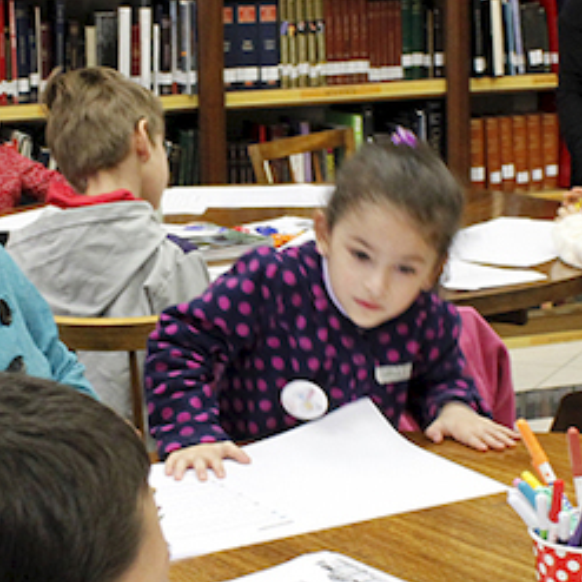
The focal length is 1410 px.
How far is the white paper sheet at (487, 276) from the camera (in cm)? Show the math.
Opposite edges: (445, 265), (544, 279)
True size across the view ≈ 19.1 cm
Size in the image = √((544 − 445)² + (279 − 265)²) = 100 px
Distance = focal length × true size / size in the image = 1410 × 19.1 / 100 = 269.3 cm
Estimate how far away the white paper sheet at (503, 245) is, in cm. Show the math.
Opposite edges: (454, 238), (556, 248)
True size across the view ≈ 21.9 cm
Size in the image = √((556 − 454)² + (248 − 238)²) = 102 px
Distance = focal length × true size / size in the image = 1410 × 21.9 / 102 = 302.7 cm
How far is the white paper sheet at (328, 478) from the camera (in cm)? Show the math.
Opposite edges: (170, 556), (505, 487)
True size across the view ≈ 37.0 cm
Size in the image = √((505 − 170)² + (556 − 487)²) = 342 px
Distance = focal length × true size / size in the image = 1410 × 37.0 / 342 = 152.5 cm
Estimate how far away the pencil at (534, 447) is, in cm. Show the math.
Opposite edges: (517, 418), (550, 484)
True size across the view ≈ 6.5 cm
Size in the image = √((550 − 517)² + (484 − 418)²) = 74 px
Distance = focal length × true size / size in the image = 1410 × 6.5 / 74 = 123.9 cm
